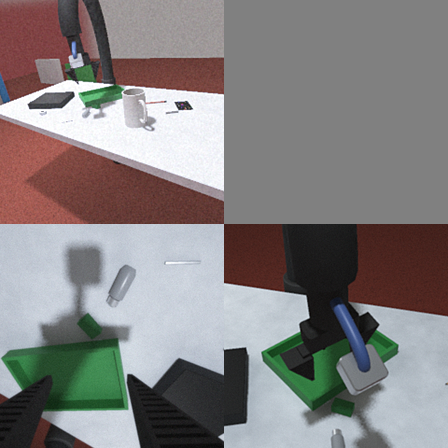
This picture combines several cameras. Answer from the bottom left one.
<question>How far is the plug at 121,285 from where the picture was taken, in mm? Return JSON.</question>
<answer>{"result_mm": 179}</answer>
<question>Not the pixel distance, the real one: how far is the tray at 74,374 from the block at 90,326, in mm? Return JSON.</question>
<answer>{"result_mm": 125}</answer>
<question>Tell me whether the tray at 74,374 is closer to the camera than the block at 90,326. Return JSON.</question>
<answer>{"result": false}</answer>
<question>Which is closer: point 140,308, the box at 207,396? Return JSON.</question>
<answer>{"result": "point 140,308"}</answer>
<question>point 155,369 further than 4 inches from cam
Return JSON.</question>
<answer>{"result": true}</answer>
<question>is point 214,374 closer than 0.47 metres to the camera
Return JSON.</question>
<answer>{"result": true}</answer>
